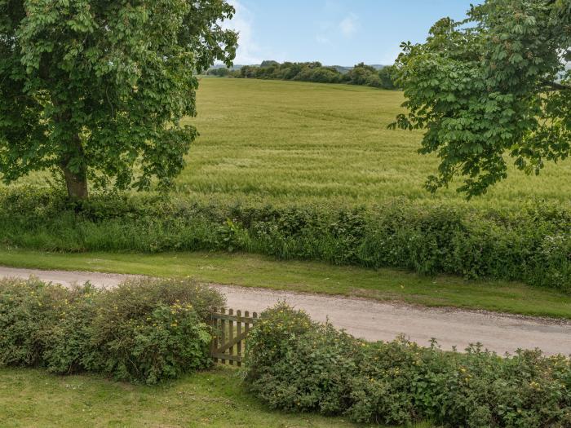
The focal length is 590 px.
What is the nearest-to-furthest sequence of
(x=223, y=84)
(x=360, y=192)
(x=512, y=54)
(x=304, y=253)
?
1. (x=512, y=54)
2. (x=304, y=253)
3. (x=360, y=192)
4. (x=223, y=84)

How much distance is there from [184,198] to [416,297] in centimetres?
1178

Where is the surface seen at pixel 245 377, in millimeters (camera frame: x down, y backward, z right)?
(2993, -10797, -722)

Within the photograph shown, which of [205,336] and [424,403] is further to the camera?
[205,336]

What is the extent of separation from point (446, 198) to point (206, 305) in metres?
15.6

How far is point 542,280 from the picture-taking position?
16.8 metres

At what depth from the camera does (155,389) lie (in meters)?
11.0

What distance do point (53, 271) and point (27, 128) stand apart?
5.59 meters

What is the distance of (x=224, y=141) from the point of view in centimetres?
3900

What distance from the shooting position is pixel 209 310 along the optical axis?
39.0 feet

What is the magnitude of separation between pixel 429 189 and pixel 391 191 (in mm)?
7129

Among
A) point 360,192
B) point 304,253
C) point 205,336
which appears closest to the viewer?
point 205,336

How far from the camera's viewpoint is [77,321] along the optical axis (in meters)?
11.8

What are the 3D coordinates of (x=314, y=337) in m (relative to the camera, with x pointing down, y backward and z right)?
(2.24, -10.68, 0.52)

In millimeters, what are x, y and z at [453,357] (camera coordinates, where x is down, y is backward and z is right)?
(2437, -10039, 2859)

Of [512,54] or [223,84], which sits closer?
[512,54]

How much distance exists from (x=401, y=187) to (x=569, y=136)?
975cm

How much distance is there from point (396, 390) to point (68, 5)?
1328 centimetres

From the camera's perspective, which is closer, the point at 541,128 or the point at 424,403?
the point at 424,403

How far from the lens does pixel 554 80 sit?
15836mm

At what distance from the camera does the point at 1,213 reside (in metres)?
22.9

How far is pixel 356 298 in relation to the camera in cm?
1623

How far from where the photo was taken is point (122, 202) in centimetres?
2283
